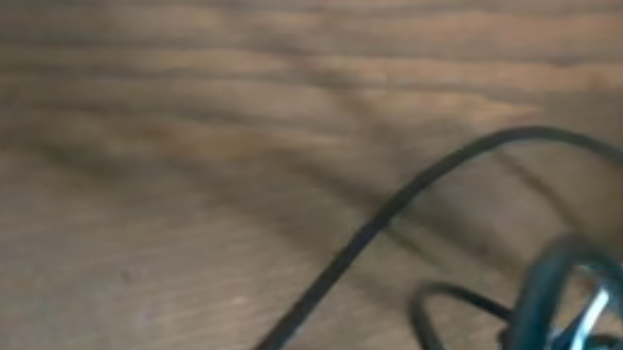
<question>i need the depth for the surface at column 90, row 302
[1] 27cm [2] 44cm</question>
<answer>1</answer>
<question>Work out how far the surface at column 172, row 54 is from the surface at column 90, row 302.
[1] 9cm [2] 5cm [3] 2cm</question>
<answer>1</answer>
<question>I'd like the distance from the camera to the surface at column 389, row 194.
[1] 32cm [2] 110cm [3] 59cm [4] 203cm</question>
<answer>1</answer>
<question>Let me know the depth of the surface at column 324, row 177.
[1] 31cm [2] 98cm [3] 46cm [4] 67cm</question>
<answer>1</answer>
